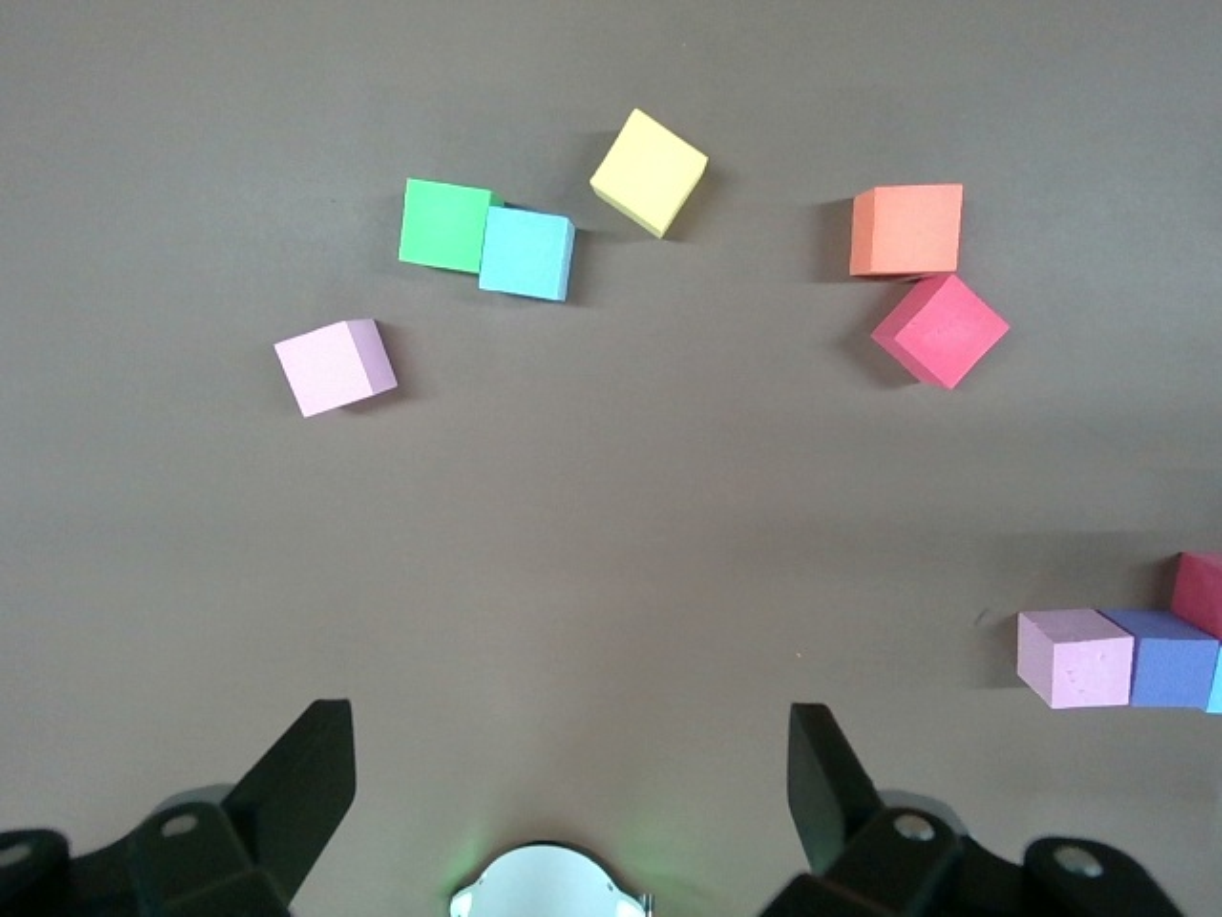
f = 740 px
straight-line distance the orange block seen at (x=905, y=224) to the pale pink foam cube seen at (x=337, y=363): 17.0 inches
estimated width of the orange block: 2.9 inches
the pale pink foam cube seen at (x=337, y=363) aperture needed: 3.0 inches
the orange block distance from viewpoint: 20.7 inches
